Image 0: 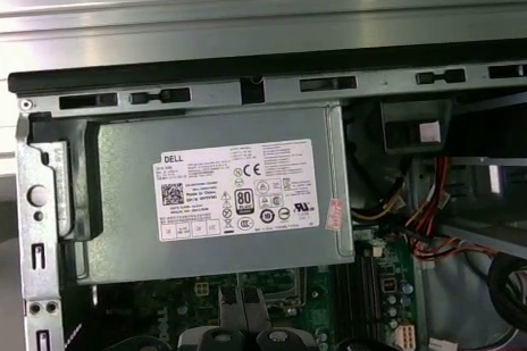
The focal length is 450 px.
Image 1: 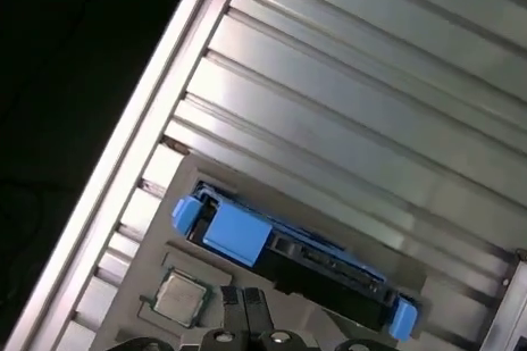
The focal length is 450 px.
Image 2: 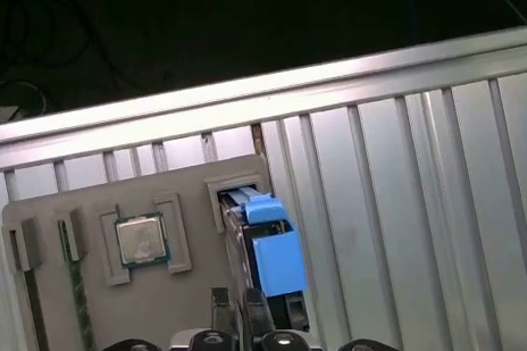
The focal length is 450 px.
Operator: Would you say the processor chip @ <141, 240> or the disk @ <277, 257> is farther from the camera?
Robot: The processor chip
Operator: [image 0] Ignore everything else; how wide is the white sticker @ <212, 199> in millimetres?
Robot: 42 millimetres
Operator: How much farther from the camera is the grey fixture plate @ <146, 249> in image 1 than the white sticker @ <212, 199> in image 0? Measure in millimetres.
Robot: 138 millimetres
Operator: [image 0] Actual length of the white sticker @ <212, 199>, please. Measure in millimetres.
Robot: 77 millimetres
